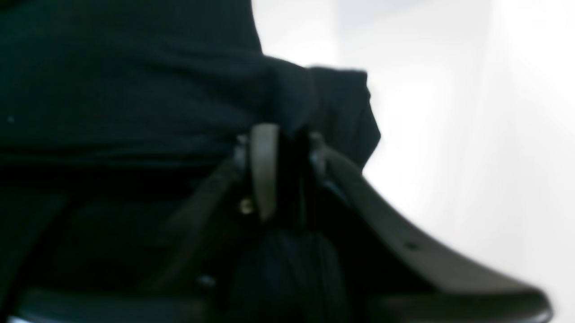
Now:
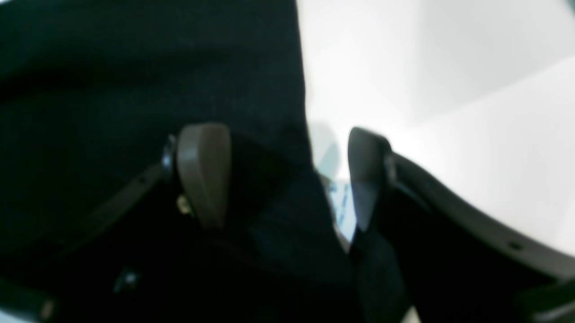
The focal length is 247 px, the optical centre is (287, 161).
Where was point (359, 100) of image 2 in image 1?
[294, 16]
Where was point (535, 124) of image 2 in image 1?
[426, 38]
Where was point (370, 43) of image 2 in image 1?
out of view
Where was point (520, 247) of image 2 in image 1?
on the gripper
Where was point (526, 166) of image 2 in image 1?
[428, 66]
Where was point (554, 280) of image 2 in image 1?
on the gripper
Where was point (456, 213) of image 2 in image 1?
on the gripper
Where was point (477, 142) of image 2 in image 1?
[387, 48]
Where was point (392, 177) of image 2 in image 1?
on the gripper
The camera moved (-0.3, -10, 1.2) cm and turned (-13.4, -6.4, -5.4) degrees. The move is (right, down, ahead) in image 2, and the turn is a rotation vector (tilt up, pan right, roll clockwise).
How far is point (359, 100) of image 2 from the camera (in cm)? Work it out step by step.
In image 1: (294, 16)
Lens distortion: small
Corrected for the turn = (294, 16) rotated by (13.4, 6.4, 5.4) degrees = (346, -76)
Parallax in y = -76 - 100 = -176 px
Pixels from centre = -76 - 161 = -237 px
Depth = (focal length * move down - pixels from centre * move ahead) / parallax = (247 * (-10) - (-237) * 1.2) / (-176) = (-2470 - (-284.4)) / (-176) = -2185.6 / (-176) = 12.4 cm
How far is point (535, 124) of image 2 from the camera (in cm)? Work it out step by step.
In image 1: (426, 38)
Lens distortion: small
Corrected for the turn = (426, 38) rotated by (13.4, 6.4, 5.4) degrees = (511, -41)
Parallax in y = -41 - 124 = -165 px
Pixels from centre = -41 - 161 = -202 px
Depth = (focal length * move down - pixels from centre * move ahead) / parallax = (247 * (-10) - (-202) * 1.2) / (-165) = (-2470 - (-242.4)) / (-165) = -2227.6 / (-165) = 13.5 cm
